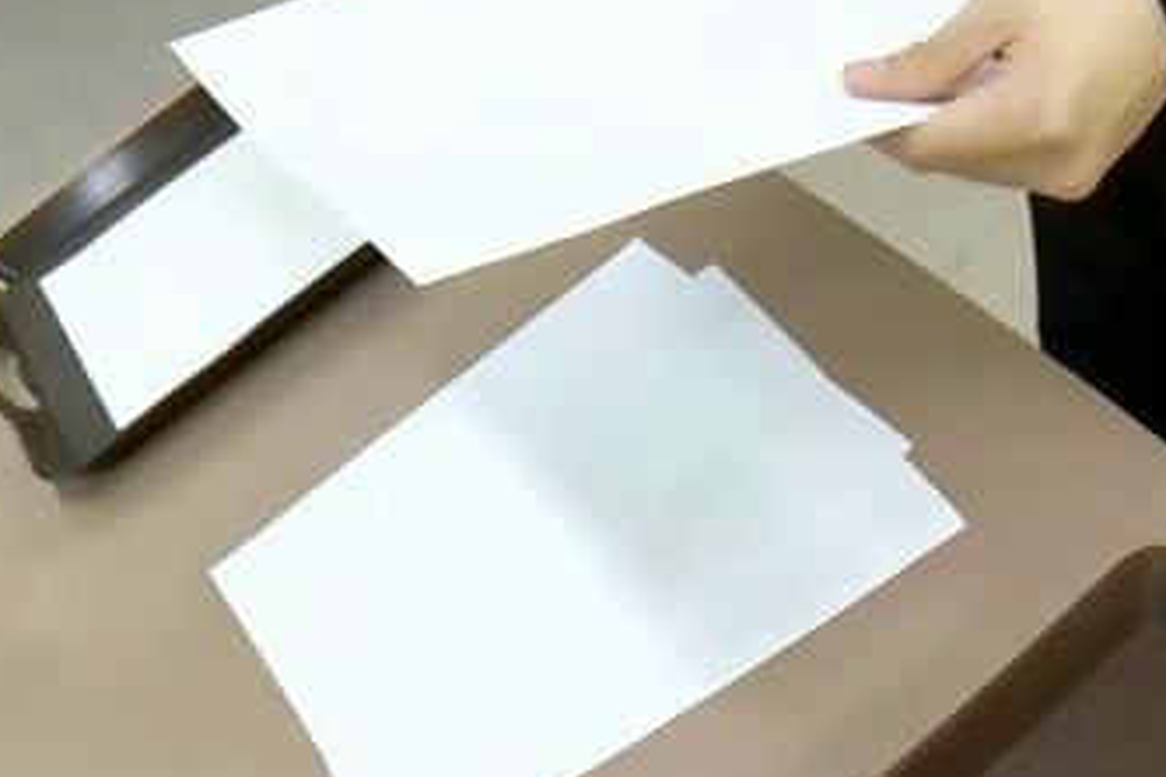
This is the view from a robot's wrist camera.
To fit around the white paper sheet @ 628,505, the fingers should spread 29 centimetres.
